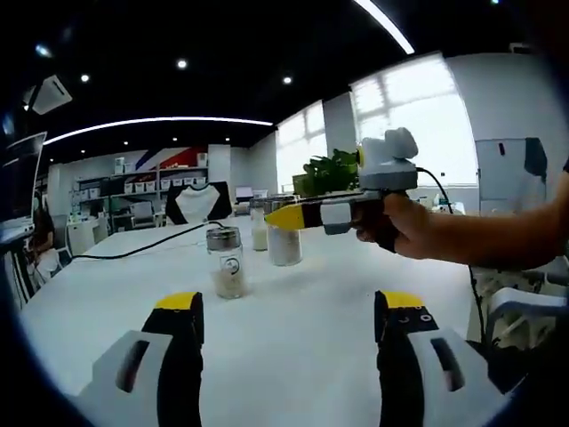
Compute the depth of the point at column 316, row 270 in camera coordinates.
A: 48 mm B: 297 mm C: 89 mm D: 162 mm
B
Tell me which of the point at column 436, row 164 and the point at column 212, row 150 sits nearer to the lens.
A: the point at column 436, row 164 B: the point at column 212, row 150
A
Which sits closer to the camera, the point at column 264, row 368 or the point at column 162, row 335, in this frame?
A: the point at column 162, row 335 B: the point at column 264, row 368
A
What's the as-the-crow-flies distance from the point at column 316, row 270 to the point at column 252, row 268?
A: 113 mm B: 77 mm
A
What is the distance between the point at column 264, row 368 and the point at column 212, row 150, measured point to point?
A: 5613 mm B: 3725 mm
A
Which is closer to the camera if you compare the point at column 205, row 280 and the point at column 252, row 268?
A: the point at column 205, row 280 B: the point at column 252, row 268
A
